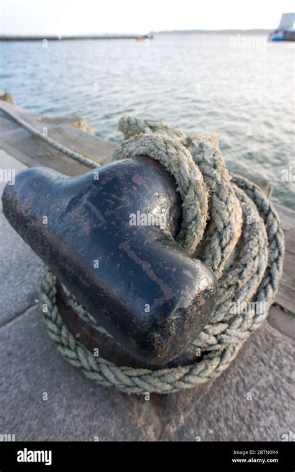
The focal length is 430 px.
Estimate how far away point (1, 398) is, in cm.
77.7
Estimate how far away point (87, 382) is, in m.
0.81
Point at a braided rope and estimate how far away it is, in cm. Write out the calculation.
Pixel: (220, 249)
Edges: (150, 392), (216, 140)
Span in the image = √((216 − 150)² + (392 − 140)²) = 260 px
True span ≈ 50.0 cm
Depth = focal length × true span / span in the image = 430 × 50.0 / 260 = 82.7 cm
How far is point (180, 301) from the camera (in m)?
0.59
